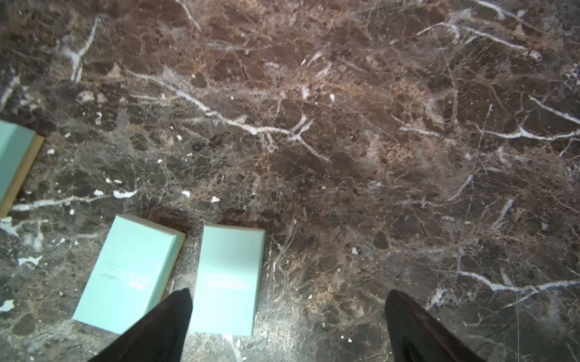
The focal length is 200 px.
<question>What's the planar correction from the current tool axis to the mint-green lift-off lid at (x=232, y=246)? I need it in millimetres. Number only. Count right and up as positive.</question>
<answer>(-47, -33)</answer>
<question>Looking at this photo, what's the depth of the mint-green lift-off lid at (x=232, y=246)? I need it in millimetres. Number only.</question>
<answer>173</answer>
